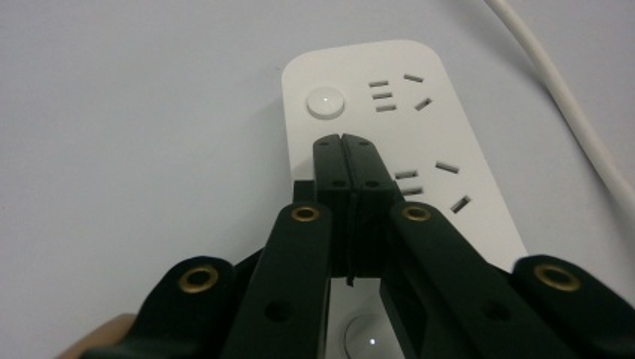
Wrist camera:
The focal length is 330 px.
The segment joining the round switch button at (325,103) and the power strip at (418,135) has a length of 4 cm.
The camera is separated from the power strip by 12 cm.
